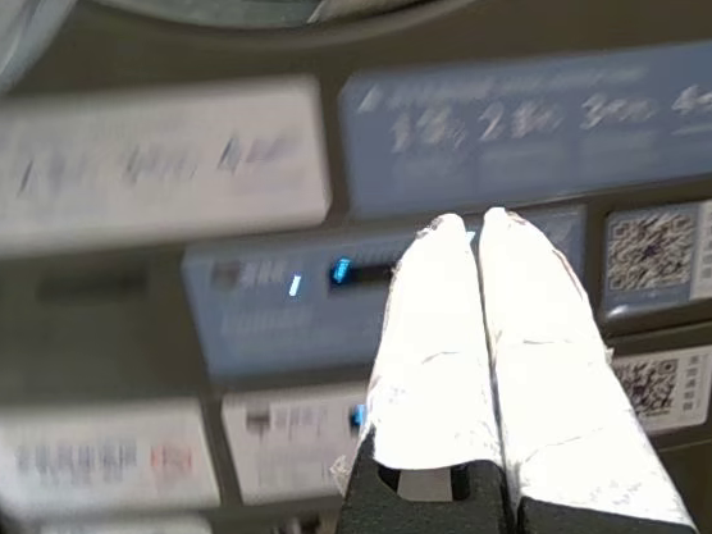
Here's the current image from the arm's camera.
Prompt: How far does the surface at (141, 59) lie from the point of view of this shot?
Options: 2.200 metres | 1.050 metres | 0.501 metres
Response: 0.501 metres

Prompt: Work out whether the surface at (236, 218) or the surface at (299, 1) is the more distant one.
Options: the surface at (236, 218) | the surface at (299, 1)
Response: the surface at (236, 218)

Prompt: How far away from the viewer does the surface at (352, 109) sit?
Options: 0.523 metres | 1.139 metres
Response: 0.523 metres

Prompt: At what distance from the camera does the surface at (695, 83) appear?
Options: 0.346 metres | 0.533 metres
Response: 0.533 metres

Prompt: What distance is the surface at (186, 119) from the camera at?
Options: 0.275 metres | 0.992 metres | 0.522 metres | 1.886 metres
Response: 0.522 metres

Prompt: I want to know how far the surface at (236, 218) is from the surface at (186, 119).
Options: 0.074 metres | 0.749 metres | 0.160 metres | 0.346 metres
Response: 0.074 metres

